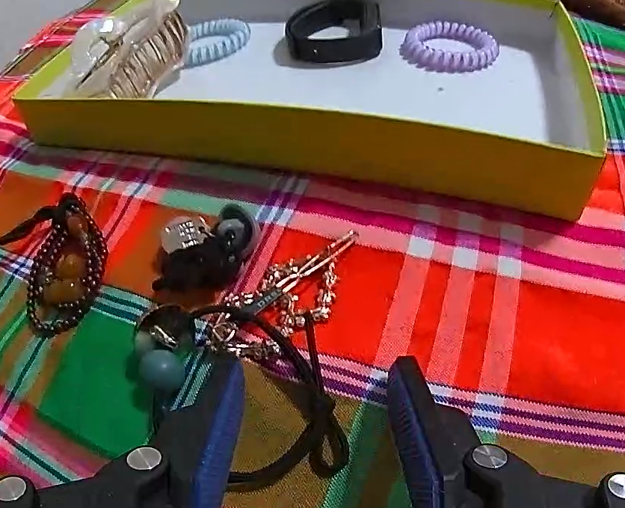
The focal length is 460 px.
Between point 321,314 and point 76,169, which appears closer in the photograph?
point 321,314

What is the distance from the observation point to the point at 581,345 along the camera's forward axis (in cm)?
12.2

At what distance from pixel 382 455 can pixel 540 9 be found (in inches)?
9.72

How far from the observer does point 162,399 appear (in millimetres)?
125

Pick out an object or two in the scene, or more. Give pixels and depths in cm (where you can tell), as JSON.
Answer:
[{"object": "pale blue coil tie", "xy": [217, 41]}, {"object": "slim pin", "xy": [323, 259], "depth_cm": 15.1}, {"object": "black band", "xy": [335, 28]}, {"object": "shallow yellow-green box", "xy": [316, 142], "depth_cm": 16.3}, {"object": "silver bead", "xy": [182, 233], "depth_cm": 15.2}, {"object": "purple coil tie", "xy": [448, 46]}]

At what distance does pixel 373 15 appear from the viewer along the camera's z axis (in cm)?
22.7

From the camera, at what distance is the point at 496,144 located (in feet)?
0.453

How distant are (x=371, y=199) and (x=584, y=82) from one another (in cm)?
10.9

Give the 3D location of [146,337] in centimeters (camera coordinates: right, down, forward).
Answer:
(-4.9, 2.5, 12.9)

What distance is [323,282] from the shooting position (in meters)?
0.147

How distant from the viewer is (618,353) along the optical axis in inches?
4.63

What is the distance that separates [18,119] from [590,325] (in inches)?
12.59

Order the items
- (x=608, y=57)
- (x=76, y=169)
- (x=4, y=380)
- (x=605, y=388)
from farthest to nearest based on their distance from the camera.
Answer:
(x=608, y=57) → (x=76, y=169) → (x=4, y=380) → (x=605, y=388)

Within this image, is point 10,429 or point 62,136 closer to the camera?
point 10,429

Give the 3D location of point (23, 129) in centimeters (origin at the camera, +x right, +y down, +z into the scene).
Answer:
(-17.7, -7.7, 23.5)

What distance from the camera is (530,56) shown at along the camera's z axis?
0.225 metres

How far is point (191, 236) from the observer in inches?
5.94

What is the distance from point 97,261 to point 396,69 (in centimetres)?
16.8
